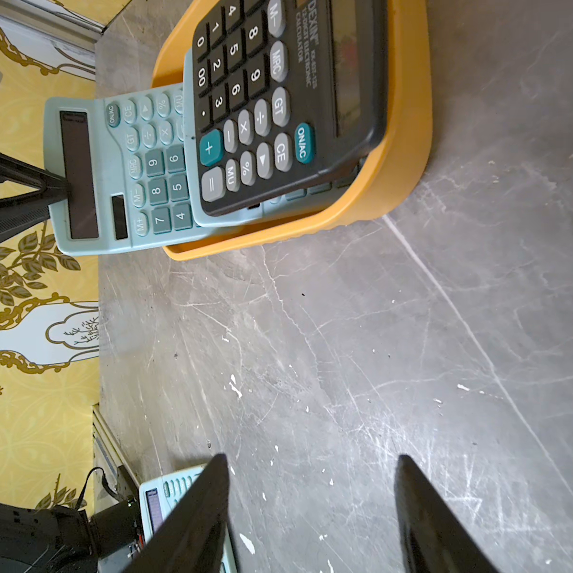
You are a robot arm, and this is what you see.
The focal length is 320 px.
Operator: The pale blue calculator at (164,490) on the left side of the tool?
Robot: Yes.
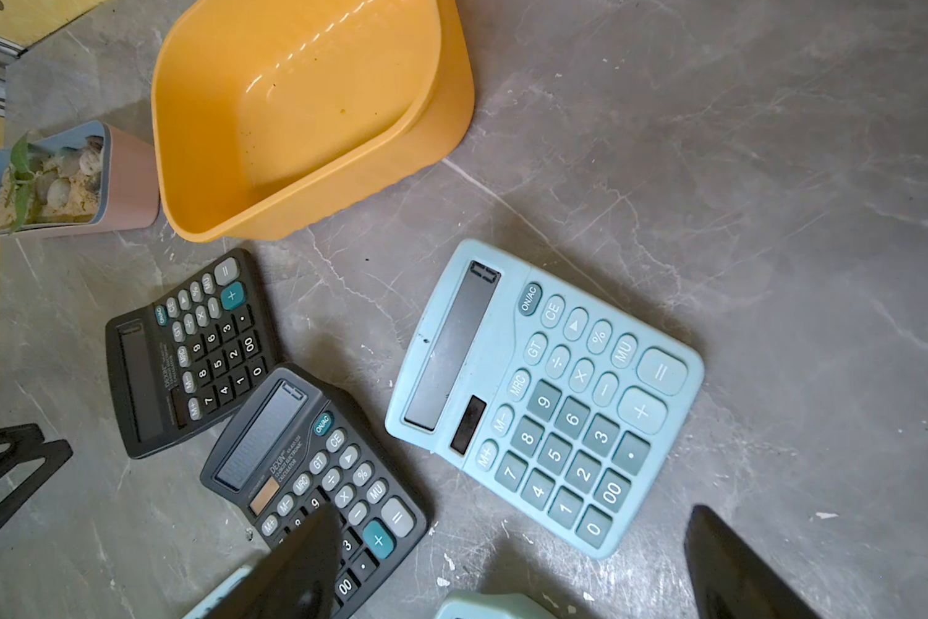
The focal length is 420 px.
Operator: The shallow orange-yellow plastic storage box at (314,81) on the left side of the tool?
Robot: Yes.
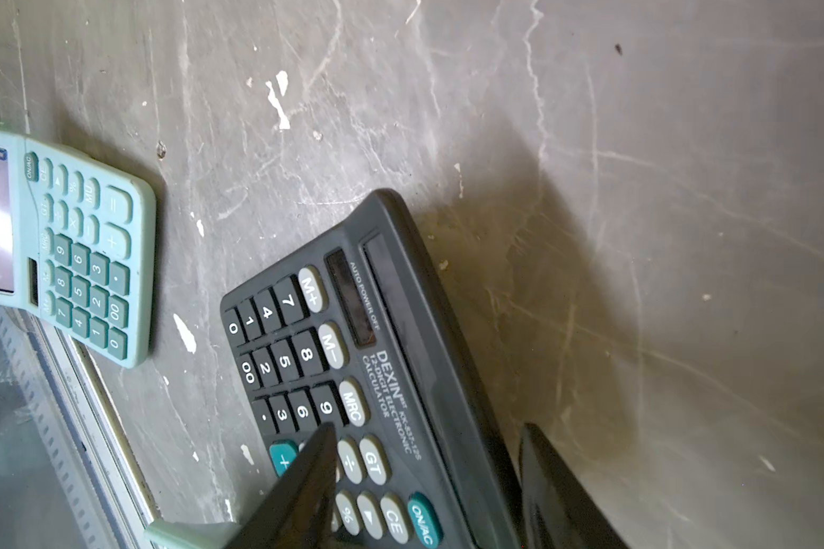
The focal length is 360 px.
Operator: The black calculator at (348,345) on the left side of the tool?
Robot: Yes.
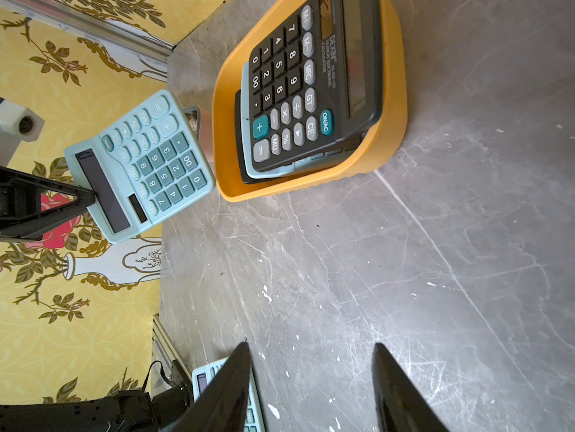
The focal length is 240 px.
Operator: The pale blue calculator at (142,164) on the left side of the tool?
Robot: Yes.
